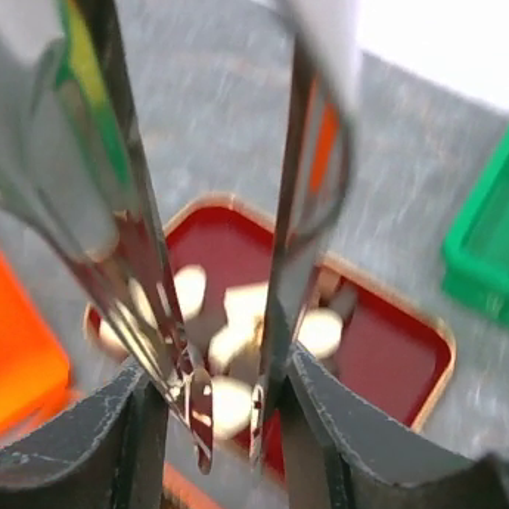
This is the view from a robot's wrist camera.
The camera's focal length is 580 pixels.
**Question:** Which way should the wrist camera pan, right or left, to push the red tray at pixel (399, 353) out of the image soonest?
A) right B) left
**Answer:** B)

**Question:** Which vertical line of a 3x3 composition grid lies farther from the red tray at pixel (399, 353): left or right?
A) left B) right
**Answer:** A)

